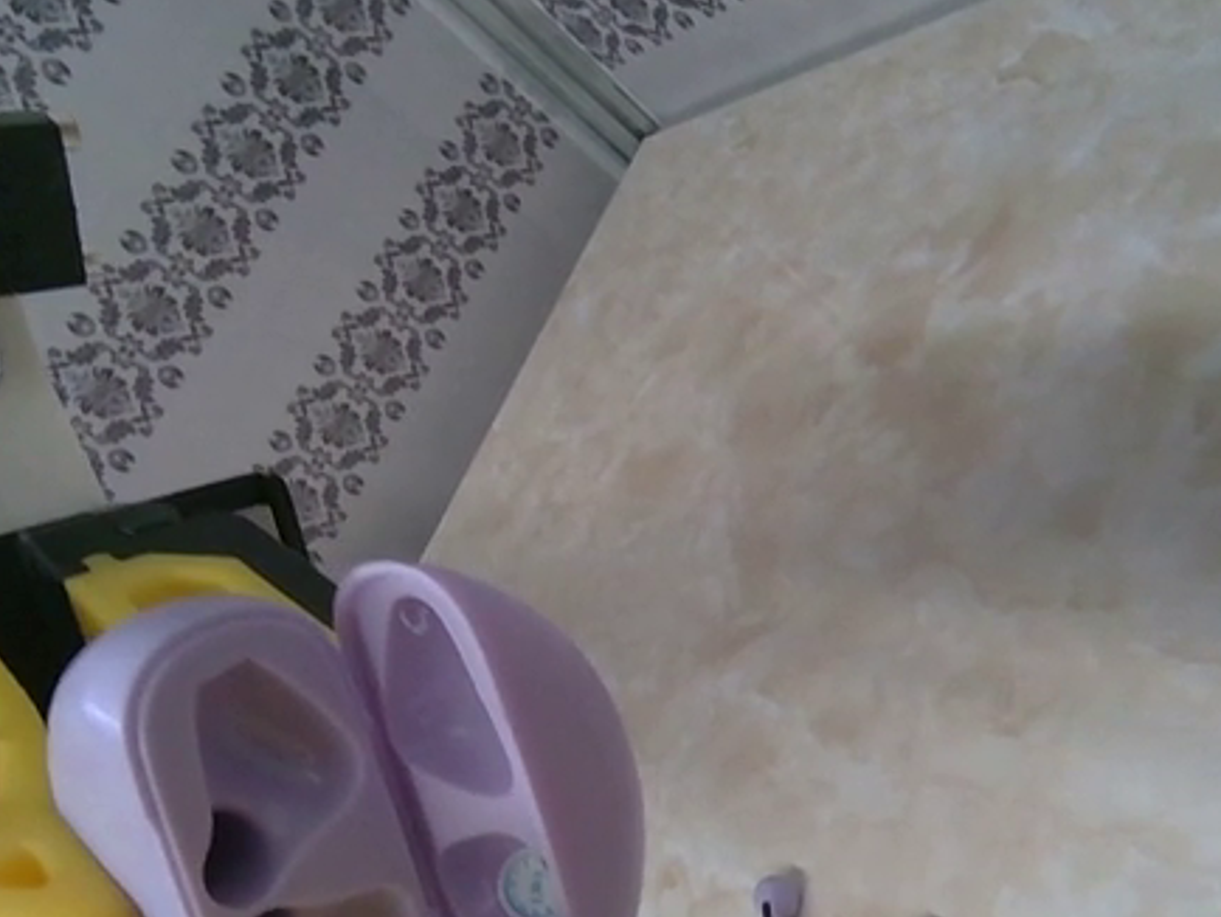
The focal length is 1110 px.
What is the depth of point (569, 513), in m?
0.604
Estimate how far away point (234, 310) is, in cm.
70.6
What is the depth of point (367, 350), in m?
0.759
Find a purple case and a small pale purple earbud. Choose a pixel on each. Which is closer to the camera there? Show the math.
Purple case: at (322, 814), depth ≈ 9.9 cm
Small pale purple earbud: at (777, 898), depth ≈ 35.4 cm
Compare the depths: 9.9 < 35.4
Closer: purple case
